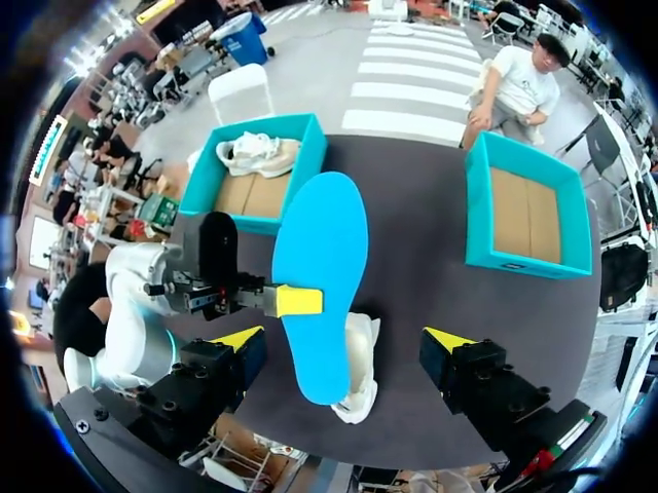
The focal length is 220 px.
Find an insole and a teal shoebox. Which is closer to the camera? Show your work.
Insole: at (321, 249), depth ≈ 19.8 cm
Teal shoebox: at (528, 218), depth ≈ 44.2 cm
Compare the depths: 19.8 < 44.2
Closer to the camera: insole
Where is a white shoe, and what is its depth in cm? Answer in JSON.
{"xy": [362, 331], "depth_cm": 39.0}
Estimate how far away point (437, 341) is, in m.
0.092
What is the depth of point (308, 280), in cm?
19.7
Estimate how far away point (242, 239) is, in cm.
58.5
